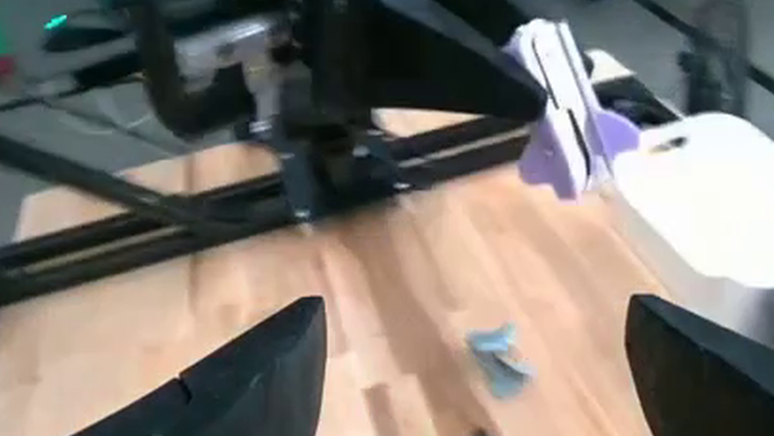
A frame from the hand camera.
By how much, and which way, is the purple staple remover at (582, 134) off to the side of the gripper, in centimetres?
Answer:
Right 3.6 centimetres
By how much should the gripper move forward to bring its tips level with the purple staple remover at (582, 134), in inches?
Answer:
About 3.4 inches
